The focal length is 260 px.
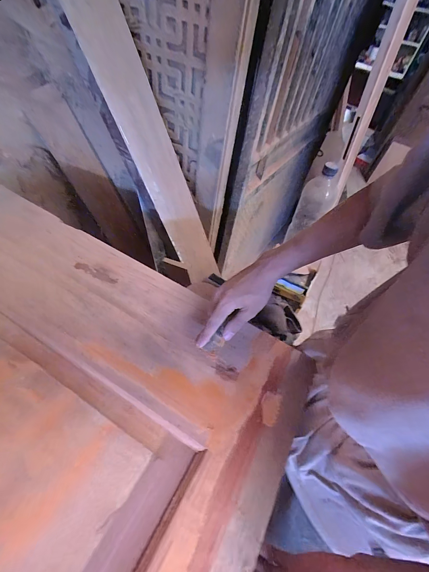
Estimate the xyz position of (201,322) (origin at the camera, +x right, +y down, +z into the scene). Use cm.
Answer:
(-2.2, 6.5, 47.2)

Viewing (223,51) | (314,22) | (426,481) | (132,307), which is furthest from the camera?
(314,22)

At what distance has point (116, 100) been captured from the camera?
23.24 inches

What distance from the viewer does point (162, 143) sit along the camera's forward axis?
2.392ft

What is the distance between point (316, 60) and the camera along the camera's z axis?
94.0cm

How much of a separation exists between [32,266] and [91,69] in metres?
0.434

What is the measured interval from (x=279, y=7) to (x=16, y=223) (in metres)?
0.752

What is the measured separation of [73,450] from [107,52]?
76.4 centimetres

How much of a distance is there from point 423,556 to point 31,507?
0.439m

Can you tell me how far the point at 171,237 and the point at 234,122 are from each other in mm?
385

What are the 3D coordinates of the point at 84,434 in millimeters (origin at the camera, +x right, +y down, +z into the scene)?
(-173, 198, 355)

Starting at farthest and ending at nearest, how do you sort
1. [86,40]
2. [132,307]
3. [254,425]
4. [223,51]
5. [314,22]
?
[314,22], [223,51], [86,40], [132,307], [254,425]

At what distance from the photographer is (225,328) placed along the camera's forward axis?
41.8 centimetres

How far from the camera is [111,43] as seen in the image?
0.575m

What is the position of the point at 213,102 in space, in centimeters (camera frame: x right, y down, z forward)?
(-0.3, -49.9, 69.6)

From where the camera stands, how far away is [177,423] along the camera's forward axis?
0.373m

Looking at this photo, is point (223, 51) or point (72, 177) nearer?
point (223, 51)

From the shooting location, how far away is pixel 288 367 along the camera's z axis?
0.450 metres

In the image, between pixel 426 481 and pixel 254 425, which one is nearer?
pixel 426 481

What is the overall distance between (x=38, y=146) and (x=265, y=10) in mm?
824

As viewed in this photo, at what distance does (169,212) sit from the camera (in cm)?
75.1

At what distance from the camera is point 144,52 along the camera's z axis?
697 mm

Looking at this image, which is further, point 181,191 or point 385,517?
point 181,191
